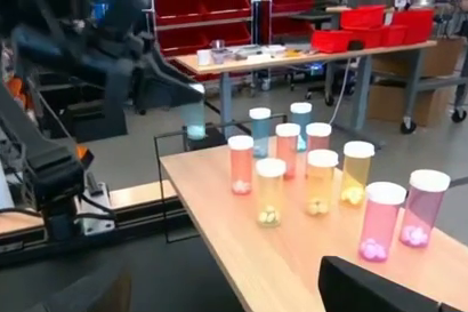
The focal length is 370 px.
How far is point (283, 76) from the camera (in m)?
4.605
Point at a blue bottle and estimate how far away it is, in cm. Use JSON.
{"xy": [299, 108], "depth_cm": 48.2}
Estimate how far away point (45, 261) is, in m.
0.573
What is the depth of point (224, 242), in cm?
33.8
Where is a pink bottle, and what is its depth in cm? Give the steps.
Location: (429, 181)
Edge pixels: (413, 247), (432, 170)
Span in pixels = sqrt((432 - 413)^2 + (247 - 170)^2) = 79 px
Actual span ≈ 6.6 cm
Distance = focal length * actual span / span in pixels = 370 * 6.6 / 79 = 30.9 cm
